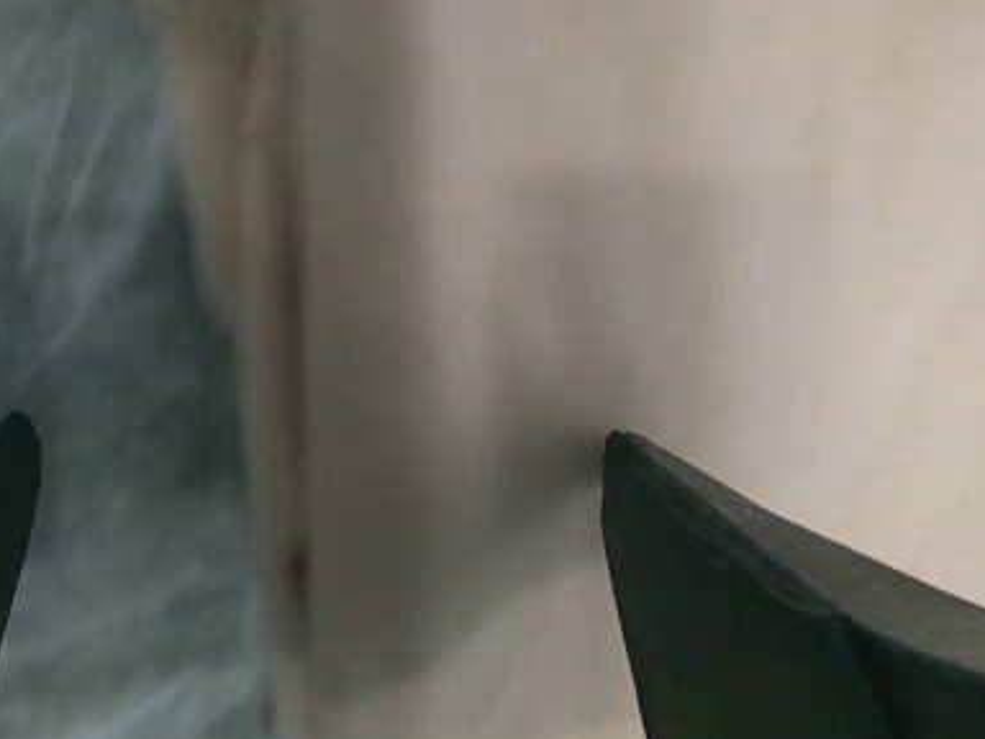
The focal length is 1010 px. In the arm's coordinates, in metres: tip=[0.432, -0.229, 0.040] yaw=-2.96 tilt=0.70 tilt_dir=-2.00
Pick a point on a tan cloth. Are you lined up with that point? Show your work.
Tan cloth: pixel (704, 85)
Going straight down, the gripper lands at: (315, 449)
Offset right in the image ~ 0.059 m
Offset up in the image ~ 0.052 m
Image right, in the arm's axes = (cos(yaw), sin(yaw)) = (cos(-2.96), sin(-2.96)) = (-0.984, -0.181)
Image up, in the arm's axes = (-sin(yaw), cos(yaw)) = (0.181, -0.984)
Move = offset right * image right + offset up * image up = 0.059 * (-0.984, -0.181) + 0.052 * (0.181, -0.984) = (-0.049, -0.062) m
Target = tip + move = (0.432, -0.229) + (-0.049, -0.062) = (0.383, -0.291) m
Distance to move = sqrt((-0.049)**2 + (-0.062)**2) = 0.079 m
Lined up (within 0.02 m)? 0.079 >= 0.02, so no
